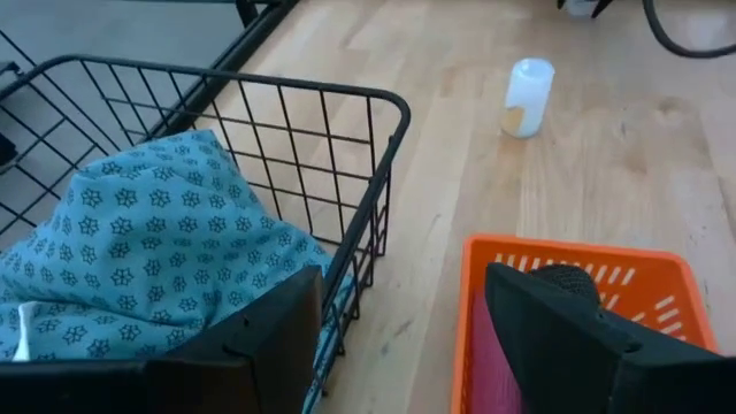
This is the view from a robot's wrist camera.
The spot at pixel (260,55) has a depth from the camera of 19 in.
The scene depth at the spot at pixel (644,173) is 11 in.
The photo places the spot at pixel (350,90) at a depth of 8 in.
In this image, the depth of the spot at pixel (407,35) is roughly 18 in.
